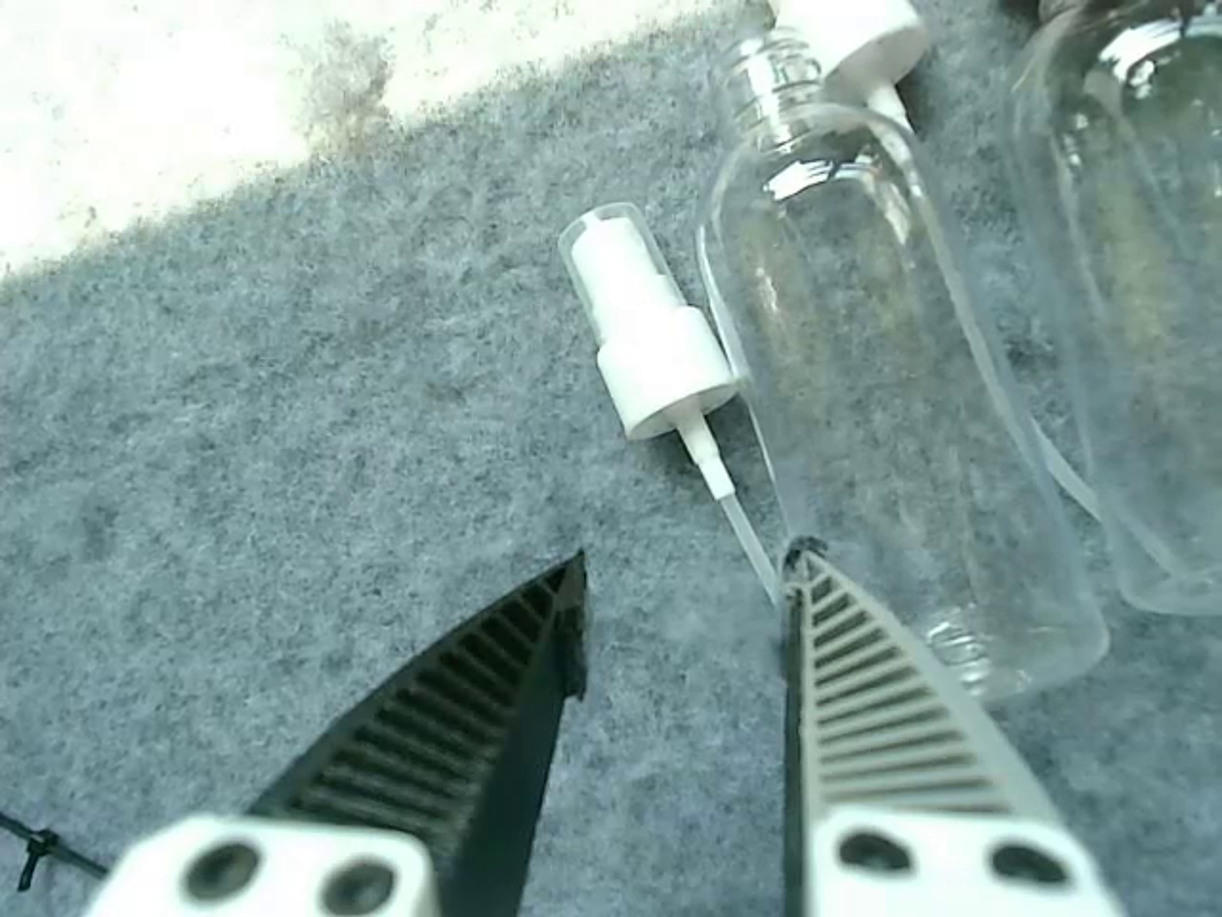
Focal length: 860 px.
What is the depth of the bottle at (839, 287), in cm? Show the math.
Real size ≈ 12.3 cm
Edge pixels: (749, 38), (988, 698)
Size in pixels = √((988 − 749)² + (698 − 38)²) = 702 px
Depth = focal length × real size ÷ size in pixels = 860 × 12.3 ÷ 702 = 15.1 cm
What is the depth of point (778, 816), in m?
0.164
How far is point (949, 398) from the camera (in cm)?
16.0
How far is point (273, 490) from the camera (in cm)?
19.1
